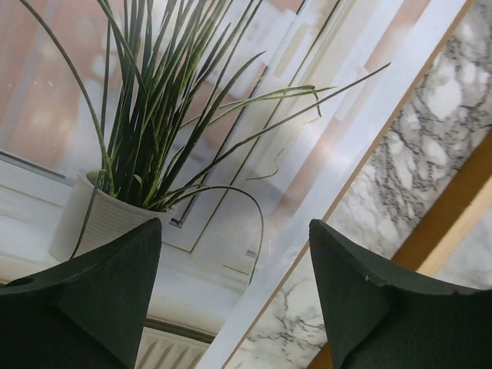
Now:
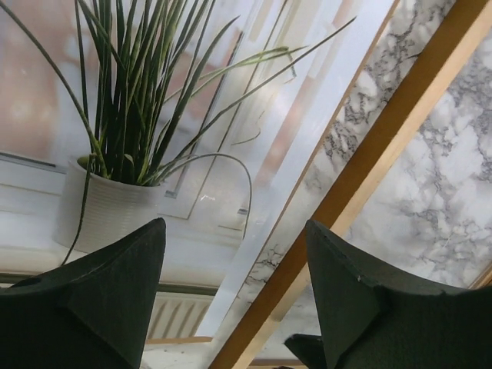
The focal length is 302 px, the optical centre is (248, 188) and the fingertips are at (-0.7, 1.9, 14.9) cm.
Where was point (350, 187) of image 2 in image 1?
[418, 256]
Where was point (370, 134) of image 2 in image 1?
[439, 201]
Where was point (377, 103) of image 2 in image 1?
[447, 171]
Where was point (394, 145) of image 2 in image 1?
[467, 216]
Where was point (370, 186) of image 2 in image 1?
[440, 257]
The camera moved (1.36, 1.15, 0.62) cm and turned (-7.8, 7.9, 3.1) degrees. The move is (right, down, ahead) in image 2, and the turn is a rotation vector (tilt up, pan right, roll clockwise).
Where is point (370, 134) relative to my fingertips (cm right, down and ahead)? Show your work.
In image 1: (439, 201)
Lens distortion: small
Without the rotation = (439, 201) rotated by (7.8, -7.9, -3.1) degrees = (385, 152)
Shift in y = 152 - 134 = 18 px
Pixels from centre = 152 - 188 = -36 px
Depth = (focal length × move down - pixels from centre × move ahead) / shift = (302 × 1.15 - (-36) × 0.62) / 18 = (347.3 - (-22.32)) / 18 = 369.62 / 18 = 20.5 cm
Right of the camera = (x - centre x) × depth / focal length = (370 - 248) × 20.5 / 302 = 8.3 cm
Down from the camera = (y - centre y) × depth / focal length = (134 - 188) × 20.5 / 302 = -3.7 cm
From the fingertips = (right, down, depth) - fingertips = (8.3, -3.7, 20.5) - (-0.7, 1.9, 14.9) = (9.0, -5.6, 5.6) cm
Between the fingers? no
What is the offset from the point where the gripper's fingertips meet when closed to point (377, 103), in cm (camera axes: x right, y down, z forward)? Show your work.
In image 1: (447, 171)
Lens distortion: small
Without the rotation = (447, 171) rotated by (7.8, -7.9, -3.1) degrees = (393, 123)
Shift in y = 123 - 103 = 20 px
Pixels from centre = 123 - 188 = -65 px
Depth = (focal length × move down - pixels from centre × move ahead) / shift = (302 × 1.15 - (-65) × 0.62) / 20 = (347.3 - (-40.3)) / 20 = 387.6 / 20 = 19.4 cm
Right of the camera = (x - centre x) × depth / focal length = (377 - 248) × 19.4 / 302 = 8.3 cm
Down from the camera = (y - centre y) × depth / focal length = (103 - 188) × 19.4 / 302 = -5.5 cm
From the fingertips = (right, down, depth) - fingertips = (8.3, -5.5, 19.4) - (-0.7, 1.9, 14.9) = (9.0, -7.4, 4.5) cm
Between the fingers? no
